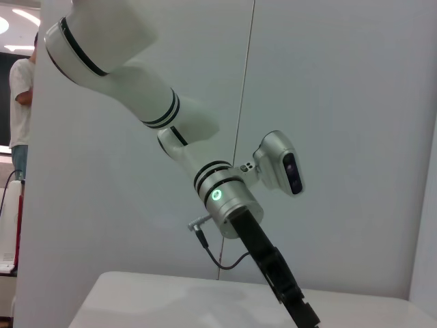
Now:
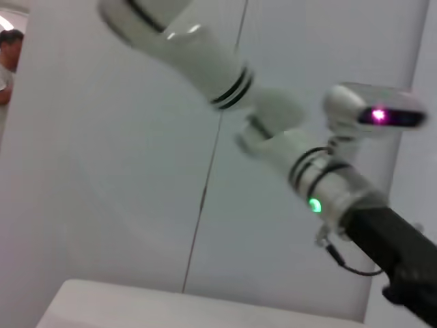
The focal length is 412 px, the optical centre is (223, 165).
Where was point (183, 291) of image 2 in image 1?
[218, 278]
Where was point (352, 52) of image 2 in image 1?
[379, 18]
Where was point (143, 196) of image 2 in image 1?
[169, 188]
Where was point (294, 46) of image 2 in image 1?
[314, 17]
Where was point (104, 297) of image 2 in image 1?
[137, 291]
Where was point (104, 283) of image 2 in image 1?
[138, 275]
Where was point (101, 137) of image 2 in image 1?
[123, 132]
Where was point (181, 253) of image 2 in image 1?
[212, 242]
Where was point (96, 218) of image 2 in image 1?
[125, 212]
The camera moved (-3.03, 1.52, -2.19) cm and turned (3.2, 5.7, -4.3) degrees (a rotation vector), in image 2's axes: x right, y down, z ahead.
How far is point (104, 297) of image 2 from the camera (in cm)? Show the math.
Match in image 1: (137, 291)
Lens distortion: small
Corrected for the turn = (137, 291) rotated by (-3.2, -5.7, 4.3) degrees = (80, 312)
Parallax in x = 80 - 104 = -24 px
Pixels from centre = 80 - 223 = -143 px
Depth = (focal length * move right - pixels from centre * move ahead) / parallax = (412 * (-3.03) - (-143) * (-2.19)) / (-24) = (-1248.36 - 313.17) / (-24) = -1561.53 / (-24) = 65.1 cm
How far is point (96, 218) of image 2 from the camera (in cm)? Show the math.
Match in image 1: (125, 212)
Lens distortion: small
Corrected for the turn = (125, 212) rotated by (-3.2, -5.7, 4.3) degrees = (75, 228)
Parallax in x = 75 - 96 = -21 px
Pixels from centre = 75 - 223 = -148 px
Depth = (focal length * move right - pixels from centre * move ahead) / parallax = (412 * (-3.03) - (-148) * (-2.19)) / (-21) = (-1248.36 - 324.12) / (-21) = -1572.48 / (-21) = 74.9 cm
